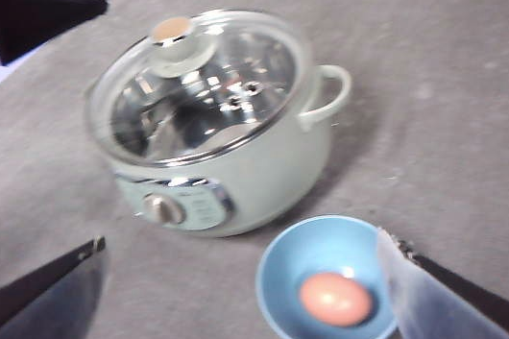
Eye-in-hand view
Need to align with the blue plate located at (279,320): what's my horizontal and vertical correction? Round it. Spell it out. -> Three centimetres to the right, seventeen centimetres down
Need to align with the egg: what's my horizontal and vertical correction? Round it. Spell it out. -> Seven centimetres to the right, sixteen centimetres down
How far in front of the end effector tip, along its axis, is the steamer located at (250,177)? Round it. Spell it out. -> Twenty-four centimetres
